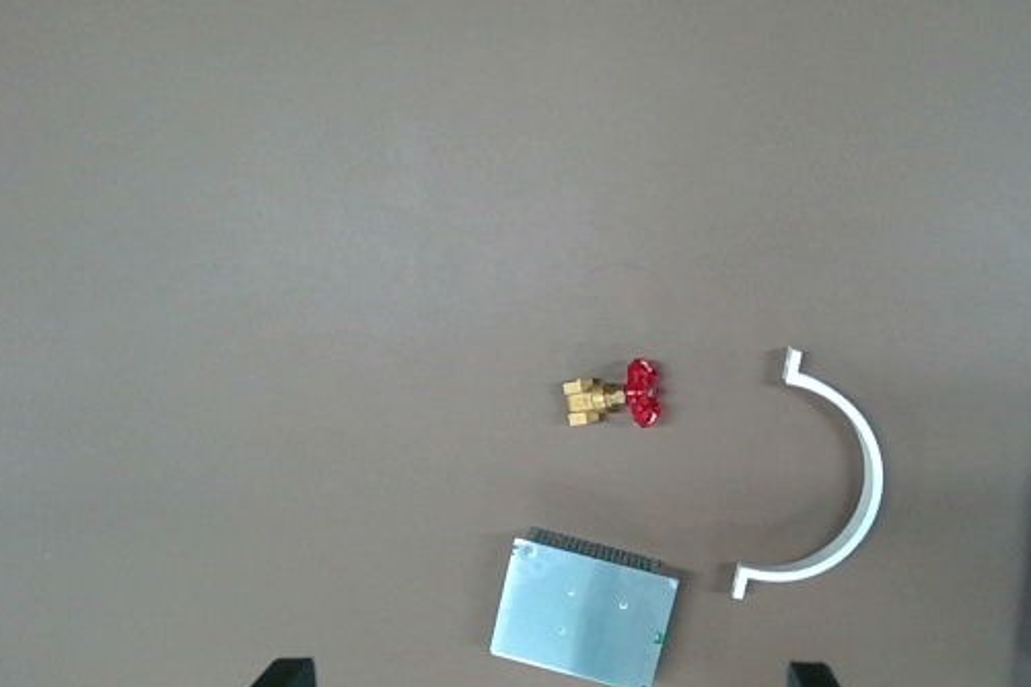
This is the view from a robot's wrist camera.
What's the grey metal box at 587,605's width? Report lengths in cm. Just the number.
13.1
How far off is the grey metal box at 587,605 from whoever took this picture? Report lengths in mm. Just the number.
616
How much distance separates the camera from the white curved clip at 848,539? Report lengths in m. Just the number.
0.608
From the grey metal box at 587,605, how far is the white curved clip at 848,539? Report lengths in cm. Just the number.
20.6
